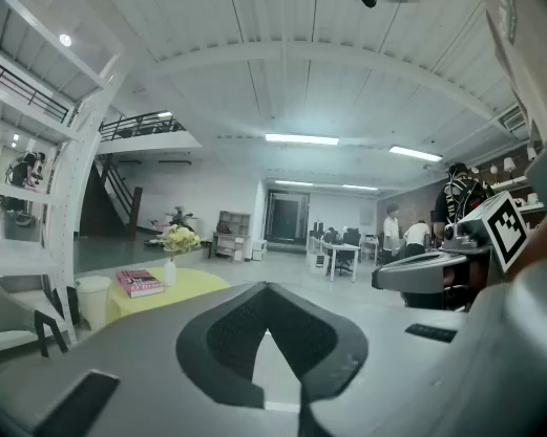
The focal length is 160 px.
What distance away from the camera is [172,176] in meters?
4.585

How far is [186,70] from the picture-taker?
140.3 centimetres

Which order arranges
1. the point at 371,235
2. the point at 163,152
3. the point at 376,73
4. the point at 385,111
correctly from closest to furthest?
the point at 376,73 → the point at 385,111 → the point at 163,152 → the point at 371,235

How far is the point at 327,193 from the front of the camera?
6.817 m

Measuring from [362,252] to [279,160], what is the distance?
5.005 meters

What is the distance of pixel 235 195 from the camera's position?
446.8cm

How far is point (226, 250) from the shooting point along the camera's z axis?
431.0 centimetres

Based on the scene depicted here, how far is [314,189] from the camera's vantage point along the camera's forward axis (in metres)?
6.760

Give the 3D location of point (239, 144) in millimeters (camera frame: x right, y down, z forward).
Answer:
(-774, -1707, 3342)

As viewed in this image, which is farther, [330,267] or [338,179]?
[338,179]

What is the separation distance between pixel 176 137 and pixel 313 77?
354.9 centimetres

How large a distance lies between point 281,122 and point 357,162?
8.204 feet

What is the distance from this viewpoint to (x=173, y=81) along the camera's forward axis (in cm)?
155.7

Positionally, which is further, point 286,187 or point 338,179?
point 286,187

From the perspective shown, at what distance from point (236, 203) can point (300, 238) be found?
3.708 m

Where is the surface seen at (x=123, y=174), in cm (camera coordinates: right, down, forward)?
(-595.1, -158.5, 467.0)

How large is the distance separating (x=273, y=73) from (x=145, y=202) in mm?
5565

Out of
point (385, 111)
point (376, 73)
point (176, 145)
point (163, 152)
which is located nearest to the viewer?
point (376, 73)

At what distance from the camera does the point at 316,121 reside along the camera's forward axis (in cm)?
240.7

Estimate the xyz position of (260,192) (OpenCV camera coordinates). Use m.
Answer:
(-0.409, -0.849, 5.066)

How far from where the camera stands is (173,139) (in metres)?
3.362

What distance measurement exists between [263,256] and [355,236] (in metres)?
2.760

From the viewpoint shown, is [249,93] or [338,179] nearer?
[249,93]
